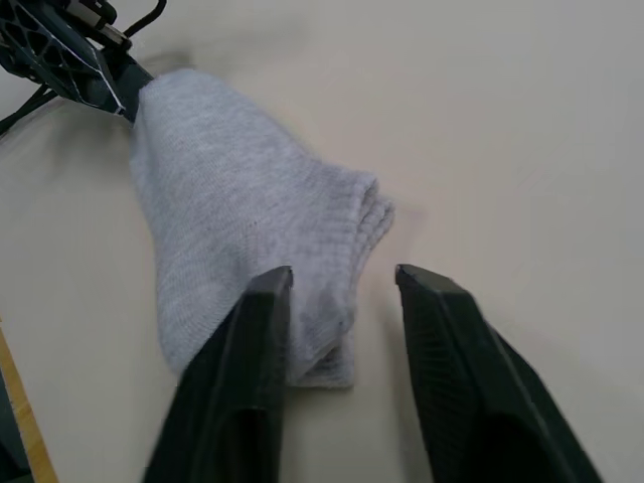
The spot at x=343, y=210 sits 4.7 inches from the camera.
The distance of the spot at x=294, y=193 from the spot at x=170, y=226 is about 2.0 inches.
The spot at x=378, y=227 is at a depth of 4.9 inches.
